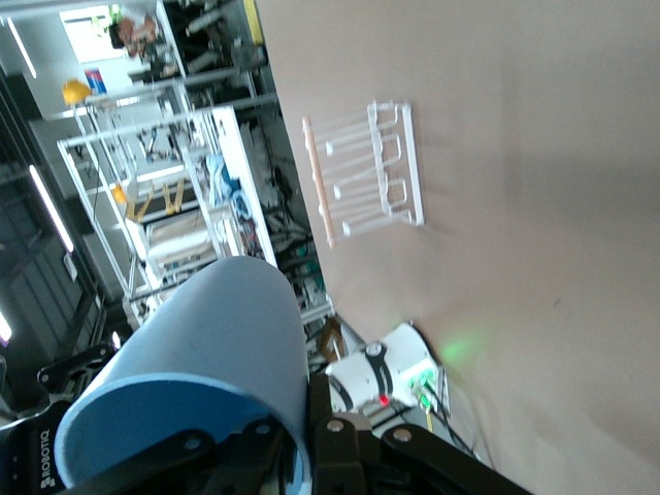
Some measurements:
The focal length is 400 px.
Operator: From where this photo was taken, how far away is point (x=291, y=71) (cm)?
Robot: 121.7 cm.
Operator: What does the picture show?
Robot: A robot gripper holds a light blue cup above a plain surface with a white wire rack on it, with a cluttered workshop behind.
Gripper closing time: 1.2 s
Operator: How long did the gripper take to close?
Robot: The gripper took 1.2 s to close.
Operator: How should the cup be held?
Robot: Gently, without squeezing too hard.
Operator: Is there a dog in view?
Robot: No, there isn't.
